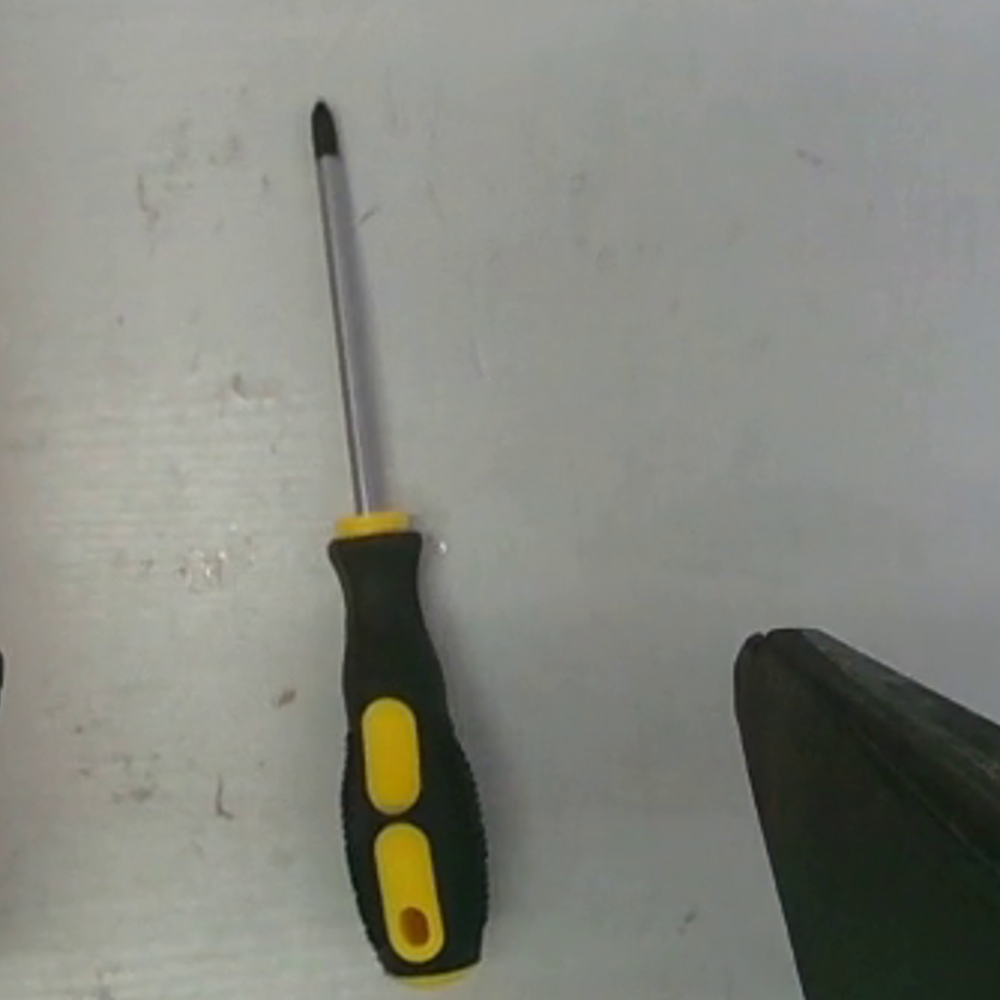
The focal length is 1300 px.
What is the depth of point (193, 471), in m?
0.306
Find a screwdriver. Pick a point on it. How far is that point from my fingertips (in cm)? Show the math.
Where the fingertips would meet: at (358, 640), depth ~ 14.9 cm
Screwdriver: at (408, 803), depth ~ 27.3 cm
Forward = object depth - fingertip depth = 27.3 - 14.9 = 12.4 cm
Right of the fingertips ~ 0.8 cm
Down from the fingertips ~ 5.0 cm
Total distance = sqrt(forward**2 + right**2 + down**2) = sqrt(12.4**2 + 0.8**2 + 5.0**2) = 13.4 cm
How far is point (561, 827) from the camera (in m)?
0.300
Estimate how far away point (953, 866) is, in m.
0.095
